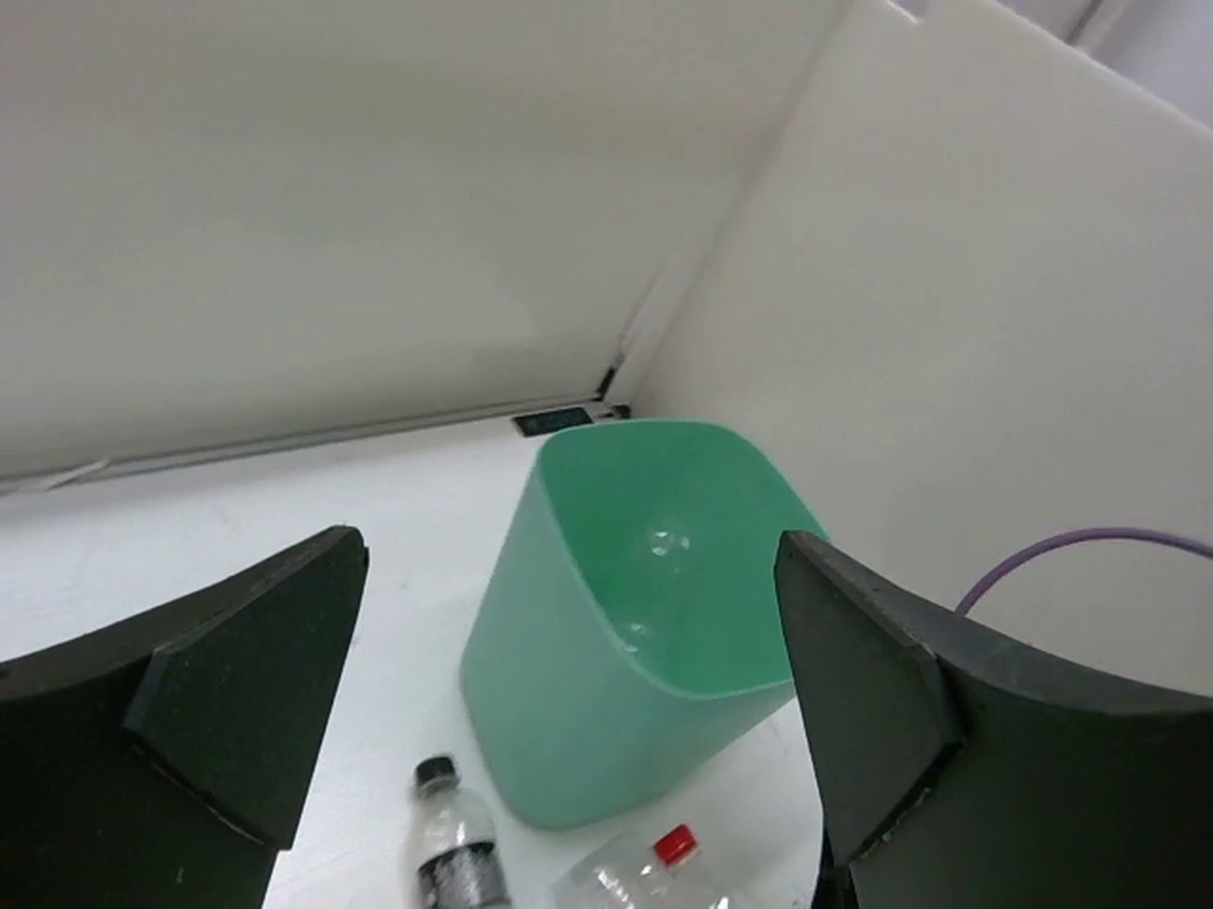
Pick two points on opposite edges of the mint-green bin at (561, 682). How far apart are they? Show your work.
True size ≈ 31.8 cm
Edge pixels: (573, 825), (716, 427)
Size in the image = √((716 − 573)² + (825 − 427)²) = 423 px
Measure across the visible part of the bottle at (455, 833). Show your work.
True size ≈ 5.7 cm
Edge pixels: (412, 843), (494, 826)
Size in the image = √((494 − 412)² + (843 − 826)²) = 84 px
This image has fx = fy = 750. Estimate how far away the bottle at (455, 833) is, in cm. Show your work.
Depth = focal length × true size / size in the image = 750 × 5.7 / 84 = 50.9 cm
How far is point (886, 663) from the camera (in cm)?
9.3
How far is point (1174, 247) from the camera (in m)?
0.536
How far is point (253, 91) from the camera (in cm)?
49.3
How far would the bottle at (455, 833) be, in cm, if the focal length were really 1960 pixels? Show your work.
Depth = focal length × true size / size in the image = 1960 × 5.7 / 84 = 133.0 cm
